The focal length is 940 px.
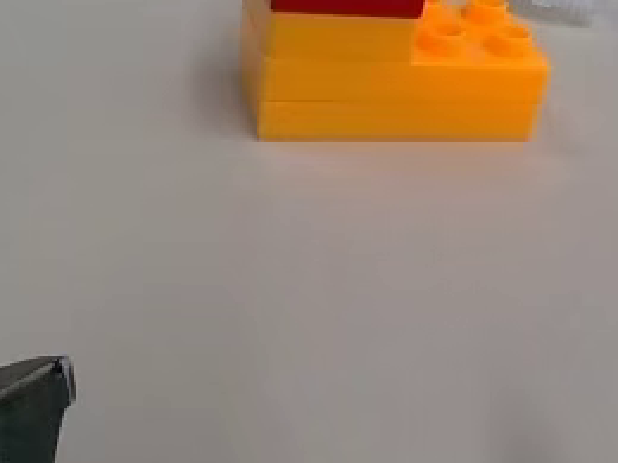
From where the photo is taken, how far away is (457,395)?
149 mm

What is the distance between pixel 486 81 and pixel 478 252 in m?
0.047

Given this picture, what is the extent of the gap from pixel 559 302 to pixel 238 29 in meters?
0.118

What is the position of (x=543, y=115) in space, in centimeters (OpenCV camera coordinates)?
(5.8, -2.8, 23.1)

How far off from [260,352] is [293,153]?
0.209ft

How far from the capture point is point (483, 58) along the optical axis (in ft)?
0.693

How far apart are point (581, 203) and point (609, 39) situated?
8.8 centimetres

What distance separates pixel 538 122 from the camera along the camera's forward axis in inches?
8.96

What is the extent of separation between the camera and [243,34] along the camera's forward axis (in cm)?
22.9

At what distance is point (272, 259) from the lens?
0.572 ft

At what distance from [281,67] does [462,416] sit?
89mm

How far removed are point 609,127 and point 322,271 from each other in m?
0.097

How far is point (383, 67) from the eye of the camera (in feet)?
0.671

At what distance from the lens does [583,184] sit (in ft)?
0.681

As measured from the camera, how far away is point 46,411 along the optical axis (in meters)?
0.092

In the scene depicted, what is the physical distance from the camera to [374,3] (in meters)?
0.196

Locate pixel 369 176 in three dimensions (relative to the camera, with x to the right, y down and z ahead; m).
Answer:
(0.013, -0.011, 0.201)

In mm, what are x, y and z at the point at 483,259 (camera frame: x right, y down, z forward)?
(34, 6, 181)
